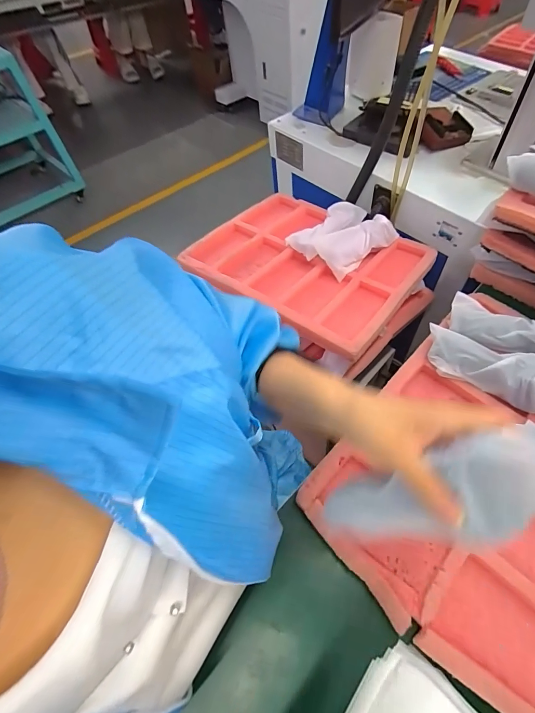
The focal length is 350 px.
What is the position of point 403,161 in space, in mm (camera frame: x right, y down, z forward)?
(315, -447, 753)

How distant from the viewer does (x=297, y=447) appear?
0.617 m

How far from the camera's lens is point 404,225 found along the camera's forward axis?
741mm

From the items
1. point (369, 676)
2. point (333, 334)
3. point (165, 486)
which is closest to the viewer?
point (165, 486)

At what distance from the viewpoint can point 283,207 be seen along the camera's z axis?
0.837 metres

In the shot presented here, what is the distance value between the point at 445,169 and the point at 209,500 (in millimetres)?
831

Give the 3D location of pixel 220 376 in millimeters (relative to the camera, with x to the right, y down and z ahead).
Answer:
(-30, 13, 245)

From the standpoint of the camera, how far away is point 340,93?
2.967ft

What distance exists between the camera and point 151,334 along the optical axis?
0.721 ft

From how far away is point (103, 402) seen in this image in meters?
0.175

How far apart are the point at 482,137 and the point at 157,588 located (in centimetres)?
102.6

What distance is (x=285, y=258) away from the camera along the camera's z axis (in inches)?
28.43

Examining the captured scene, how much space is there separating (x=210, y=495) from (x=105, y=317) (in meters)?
0.135

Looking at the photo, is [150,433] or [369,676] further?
[369,676]

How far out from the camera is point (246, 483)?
0.280m

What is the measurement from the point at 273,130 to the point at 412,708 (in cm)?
107.1

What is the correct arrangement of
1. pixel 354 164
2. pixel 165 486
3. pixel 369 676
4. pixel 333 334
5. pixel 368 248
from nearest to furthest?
pixel 165 486
pixel 369 676
pixel 333 334
pixel 368 248
pixel 354 164

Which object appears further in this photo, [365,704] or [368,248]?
[368,248]

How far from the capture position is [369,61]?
82.6 cm

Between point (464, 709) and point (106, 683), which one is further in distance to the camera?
point (464, 709)

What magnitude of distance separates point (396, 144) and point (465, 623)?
855 millimetres

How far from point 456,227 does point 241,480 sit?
2.167ft

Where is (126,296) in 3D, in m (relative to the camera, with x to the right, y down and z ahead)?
(-0.079, -0.035, 0.215)
